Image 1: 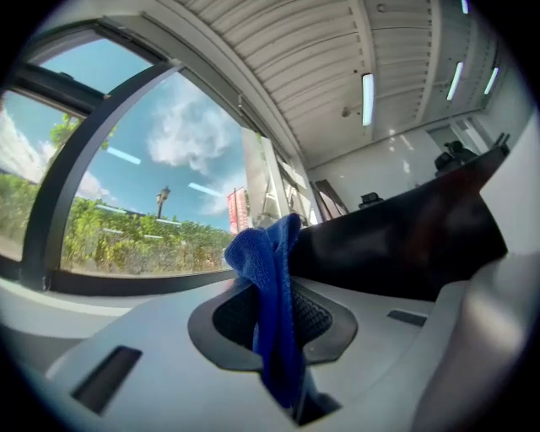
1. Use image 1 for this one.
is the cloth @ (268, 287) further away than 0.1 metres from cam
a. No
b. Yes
a
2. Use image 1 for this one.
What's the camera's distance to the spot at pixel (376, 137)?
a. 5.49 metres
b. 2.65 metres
b
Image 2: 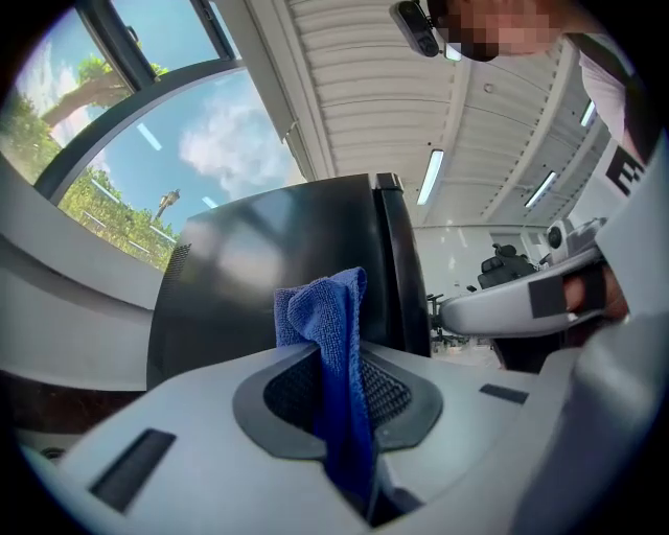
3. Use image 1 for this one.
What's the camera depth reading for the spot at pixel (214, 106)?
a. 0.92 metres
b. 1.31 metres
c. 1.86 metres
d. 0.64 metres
a
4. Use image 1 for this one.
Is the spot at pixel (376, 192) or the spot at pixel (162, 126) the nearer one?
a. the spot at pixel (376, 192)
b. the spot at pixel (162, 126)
b
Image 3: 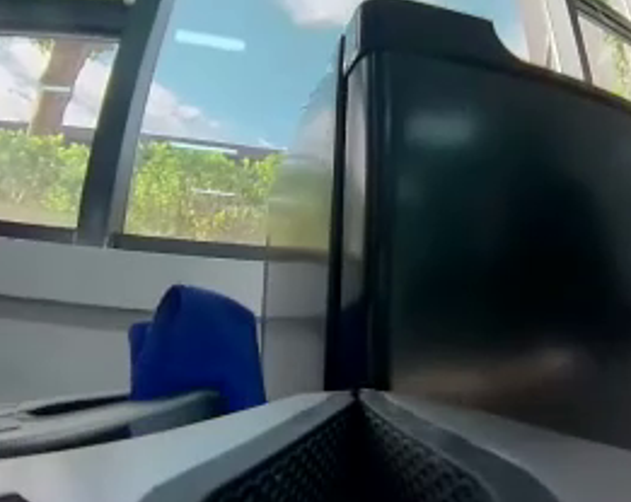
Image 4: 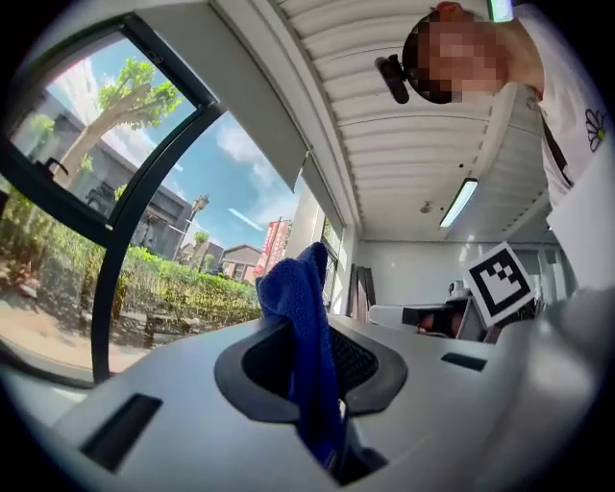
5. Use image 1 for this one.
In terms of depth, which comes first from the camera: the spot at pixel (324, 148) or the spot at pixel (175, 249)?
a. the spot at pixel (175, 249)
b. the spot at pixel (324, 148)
a
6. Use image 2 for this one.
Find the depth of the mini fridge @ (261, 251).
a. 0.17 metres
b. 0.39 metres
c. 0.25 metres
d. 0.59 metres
a
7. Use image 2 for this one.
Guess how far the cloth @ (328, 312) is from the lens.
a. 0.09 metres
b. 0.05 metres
a
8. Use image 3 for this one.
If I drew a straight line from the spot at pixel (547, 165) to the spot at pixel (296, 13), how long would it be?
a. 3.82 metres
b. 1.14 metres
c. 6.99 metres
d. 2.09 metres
b
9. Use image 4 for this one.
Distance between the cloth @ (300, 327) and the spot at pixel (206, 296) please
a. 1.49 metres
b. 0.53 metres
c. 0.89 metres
c
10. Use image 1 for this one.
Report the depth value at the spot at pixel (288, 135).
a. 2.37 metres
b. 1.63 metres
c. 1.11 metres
a
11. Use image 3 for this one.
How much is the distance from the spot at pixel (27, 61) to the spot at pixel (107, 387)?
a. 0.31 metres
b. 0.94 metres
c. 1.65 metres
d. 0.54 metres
b
